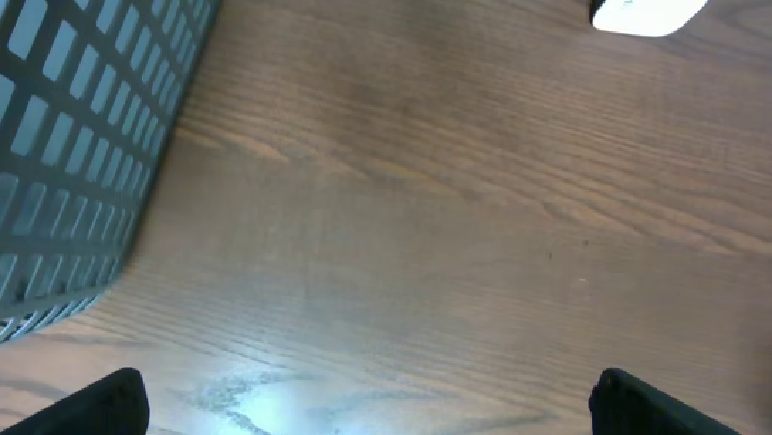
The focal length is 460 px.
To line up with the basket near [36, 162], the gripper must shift left.
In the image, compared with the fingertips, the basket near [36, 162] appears higher.
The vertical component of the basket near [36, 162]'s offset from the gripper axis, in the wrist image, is 9 mm up.
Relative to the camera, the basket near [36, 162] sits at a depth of 209 mm.
